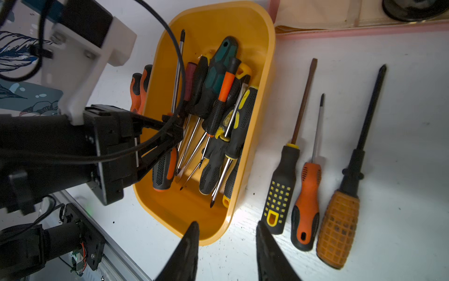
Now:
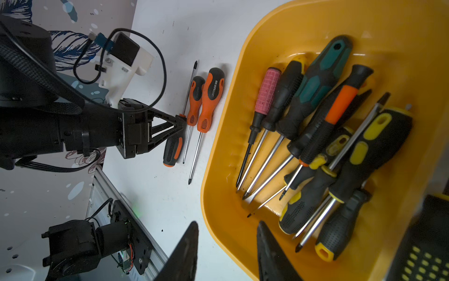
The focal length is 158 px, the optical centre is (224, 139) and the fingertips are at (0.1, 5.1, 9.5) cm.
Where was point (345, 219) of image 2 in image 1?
[235, 171]
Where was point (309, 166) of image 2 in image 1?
[214, 137]
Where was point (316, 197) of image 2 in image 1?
[218, 159]
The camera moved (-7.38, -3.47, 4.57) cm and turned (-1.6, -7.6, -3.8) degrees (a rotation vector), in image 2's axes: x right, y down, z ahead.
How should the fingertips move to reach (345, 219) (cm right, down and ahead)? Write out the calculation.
Match in image 1: (235, 171)
Lens distortion: small
Corrected for the turn = (235, 171) rotated by (1.6, 7.6, 3.8) degrees = (254, 168)
Parallax in x = 254 - 345 = -91 px
Pixels from centre = 254 - 224 = 30 px
Depth = (focal length × move right - pixels from centre × move ahead) / parallax = (158 × (-7.38) - 30 × 4.57) / (-91) = (-1166.04 - 137.1) / (-91) = -1303.14 / (-91) = 14.3 cm
Right of the camera ≈ 11.0 cm
Down from the camera ≈ 6.8 cm
From the fingertips = (right, down, depth) - fingertips = (11.0, 6.8, 14.3) - (0.1, 5.1, 9.5) = (10.9, 1.7, 4.8) cm
Between the fingers? no
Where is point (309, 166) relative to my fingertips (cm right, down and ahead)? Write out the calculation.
Match in image 1: (214, 137)
Lens distortion: small
Corrected for the turn = (214, 137) rotated by (1.6, 7.6, 3.8) degrees = (235, 133)
Parallax in x = 235 - 309 = -74 px
Pixels from centre = 235 - 224 = 11 px
Depth = (focal length × move right - pixels from centre × move ahead) / parallax = (158 × (-7.38) - 11 × 4.57) / (-74) = (-1166.04 - 50.27) / (-74) = -1216.31 / (-74) = 16.4 cm
Right of the camera = (x - centre x) × depth / focal length = (309 - 224) × 16.4 / 158 = 8.8 cm
Down from the camera = (y - centre y) × depth / focal length = (166 - 139) × 16.4 / 158 = 2.8 cm
From the fingertips = (right, down, depth) - fingertips = (8.8, 2.8, 16.4) - (0.1, 5.1, 9.5) = (8.7, -2.3, 6.9) cm
Between the fingers? no
